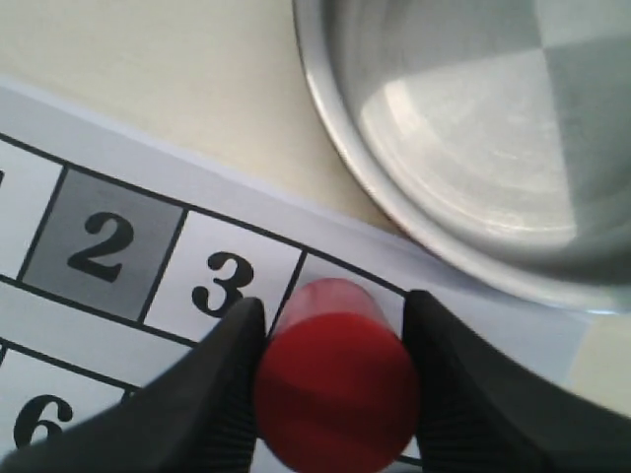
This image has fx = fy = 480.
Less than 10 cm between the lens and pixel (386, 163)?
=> No
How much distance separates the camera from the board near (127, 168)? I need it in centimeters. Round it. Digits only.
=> 18
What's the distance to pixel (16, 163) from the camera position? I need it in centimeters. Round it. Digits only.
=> 18
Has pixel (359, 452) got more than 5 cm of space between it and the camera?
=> Yes
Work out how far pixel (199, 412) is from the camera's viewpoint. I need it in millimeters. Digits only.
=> 66
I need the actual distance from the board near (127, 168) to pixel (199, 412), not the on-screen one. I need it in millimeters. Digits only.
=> 131
